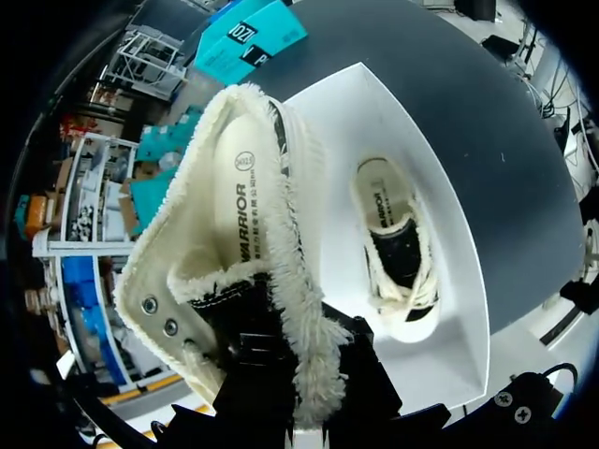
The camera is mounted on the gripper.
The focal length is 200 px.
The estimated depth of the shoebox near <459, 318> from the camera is 0.20 meters.
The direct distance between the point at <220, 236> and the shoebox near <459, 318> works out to 0.31 meters.
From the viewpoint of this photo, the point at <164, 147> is 1.56 meters away.
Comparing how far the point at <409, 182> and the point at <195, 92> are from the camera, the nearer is the point at <409, 182>.
